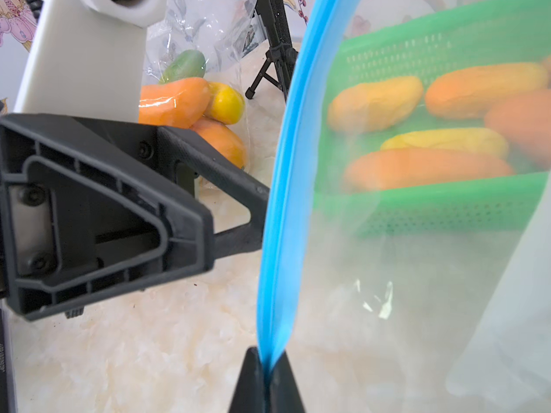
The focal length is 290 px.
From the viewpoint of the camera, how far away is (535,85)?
286 mm

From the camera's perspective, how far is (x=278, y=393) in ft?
0.244

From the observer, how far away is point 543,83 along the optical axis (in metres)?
0.285

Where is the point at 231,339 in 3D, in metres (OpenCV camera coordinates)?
(-0.045, 0.123, 0.295)

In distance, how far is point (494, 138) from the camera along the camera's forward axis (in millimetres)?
268

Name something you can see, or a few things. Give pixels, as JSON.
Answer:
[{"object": "bag", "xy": [499, 312]}]

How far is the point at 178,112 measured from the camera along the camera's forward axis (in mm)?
358

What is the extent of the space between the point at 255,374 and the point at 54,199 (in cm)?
8.0

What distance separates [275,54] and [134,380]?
17.48 inches

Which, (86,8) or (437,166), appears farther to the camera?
(437,166)

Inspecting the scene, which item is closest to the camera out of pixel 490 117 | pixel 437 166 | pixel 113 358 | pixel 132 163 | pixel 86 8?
pixel 132 163

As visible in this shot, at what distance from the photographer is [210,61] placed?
0.393 metres

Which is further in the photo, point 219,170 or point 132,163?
point 219,170

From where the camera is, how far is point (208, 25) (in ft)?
1.286

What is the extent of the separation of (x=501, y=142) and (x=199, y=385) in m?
0.347

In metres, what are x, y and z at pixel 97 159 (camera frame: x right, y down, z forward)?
(-0.050, -0.012, 0.081)

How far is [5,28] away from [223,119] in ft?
1.384

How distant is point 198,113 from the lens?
14.64 inches
